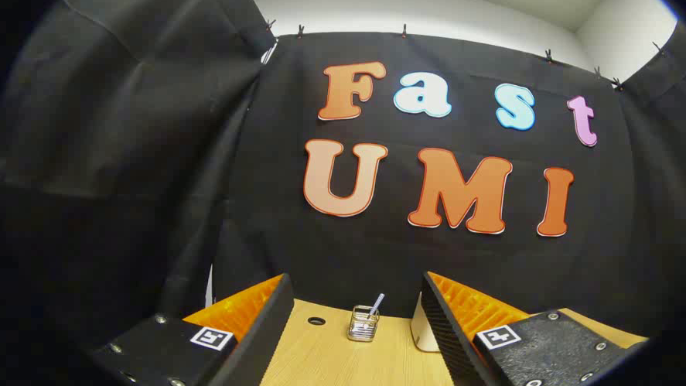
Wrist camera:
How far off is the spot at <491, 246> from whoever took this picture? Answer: Around 74.6 centimetres.
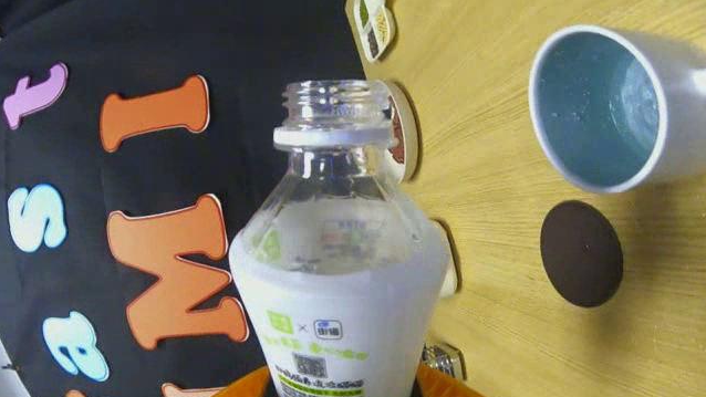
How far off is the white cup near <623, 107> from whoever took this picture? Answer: Around 16.5 centimetres.
